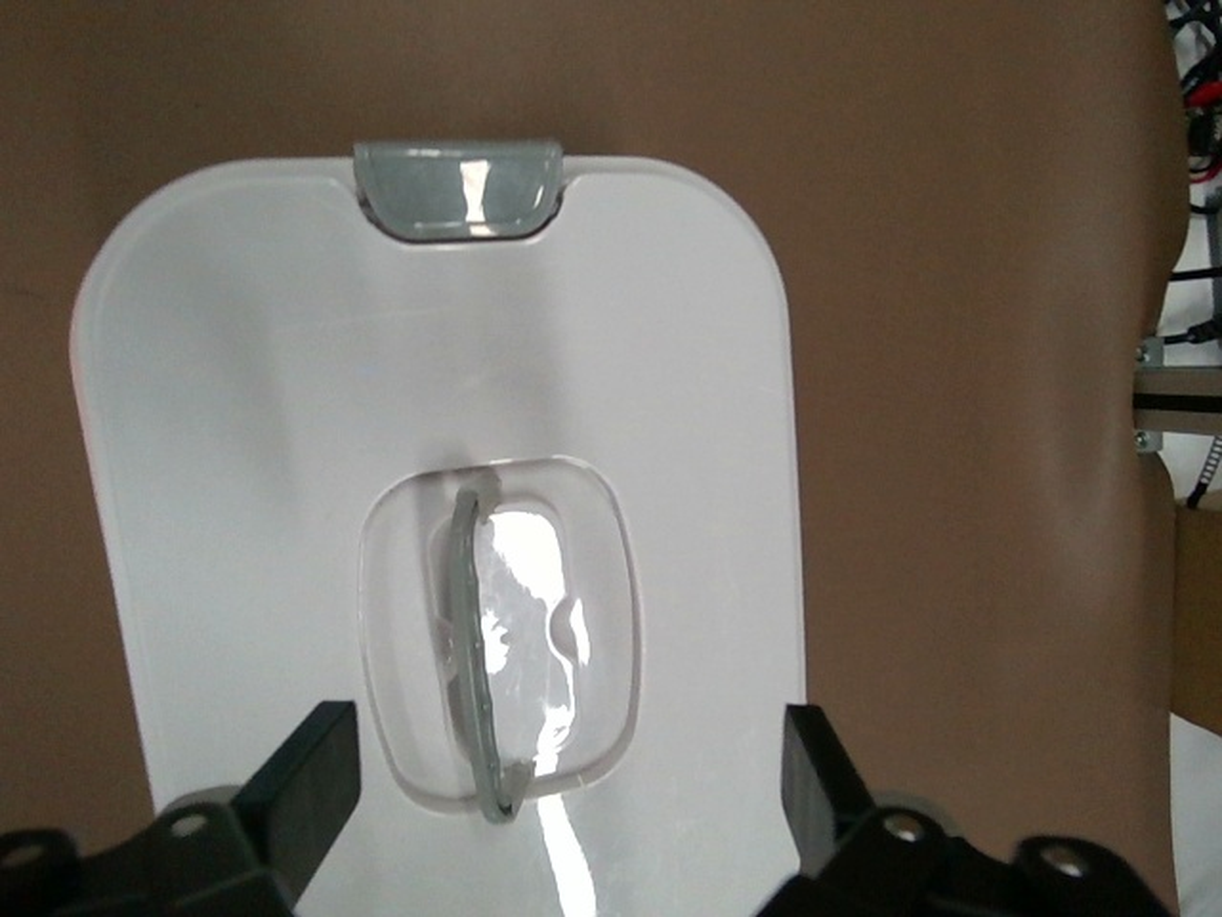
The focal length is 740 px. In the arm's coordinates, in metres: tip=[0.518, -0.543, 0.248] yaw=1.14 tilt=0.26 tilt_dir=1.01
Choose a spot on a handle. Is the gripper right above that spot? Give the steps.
Handle: pixel (503, 784)
Going straight down, the gripper lands at: (514, 608)
Offset right in the picture ≈ -0.007 m
Offset up in the picture ≈ -0.063 m
Picture right, in the arm's axes = (cos(yaw), sin(yaw)) = (cos(1.14), sin(1.14)) = (0.418, 0.909)
Picture up, in the arm's axes = (-sin(yaw), cos(yaw)) = (-0.909, 0.418)
Move = offset right · picture right + offset up · picture up = -0.007 · (0.418, 0.909) + (-0.063) · (-0.909, 0.418) = (0.054, -0.033) m
Target = tip + move = (0.518, -0.543) + (0.054, -0.033) = (0.572, -0.576) m
Length of the move = √(0.054² + (-0.033)²) = 0.063 m
Lined up (within 0.02 m)? 0.063 ≥ 0.02, so no
